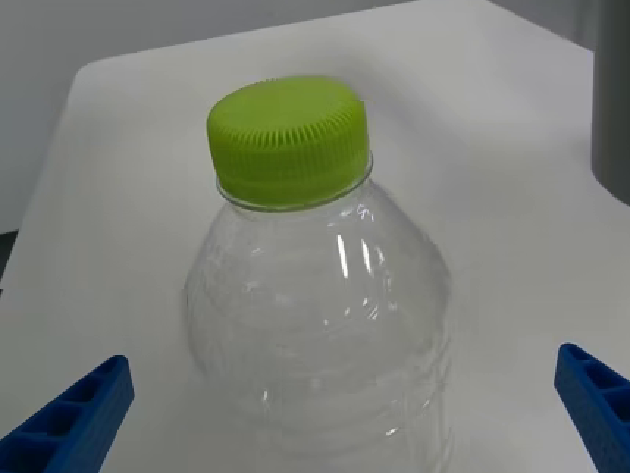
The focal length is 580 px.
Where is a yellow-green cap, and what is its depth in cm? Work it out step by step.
Location: (301, 141)
Endpoints: (212, 156), (366, 130)
Size in the image = √((366 − 212)² + (156 − 130)²) = 156 px
True size ≈ 2.9 cm
Depth = focal length × true size ÷ size in the image = 580 × 2.9 ÷ 156 = 10.8 cm
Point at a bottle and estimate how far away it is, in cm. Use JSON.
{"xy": [329, 331], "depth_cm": 11.1}
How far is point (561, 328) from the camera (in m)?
0.323
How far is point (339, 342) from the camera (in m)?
0.112
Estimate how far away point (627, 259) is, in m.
0.364
